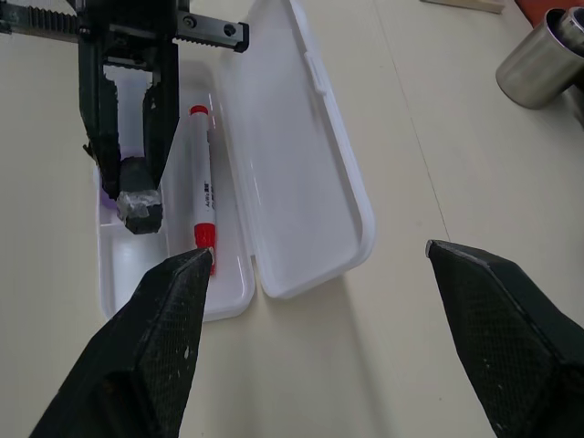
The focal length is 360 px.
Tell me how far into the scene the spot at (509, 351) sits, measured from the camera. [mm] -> 66
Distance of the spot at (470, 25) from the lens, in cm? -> 44.9
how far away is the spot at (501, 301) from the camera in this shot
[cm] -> 6.8
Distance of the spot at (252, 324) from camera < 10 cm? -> nope
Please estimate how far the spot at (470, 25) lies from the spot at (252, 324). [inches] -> 18.1
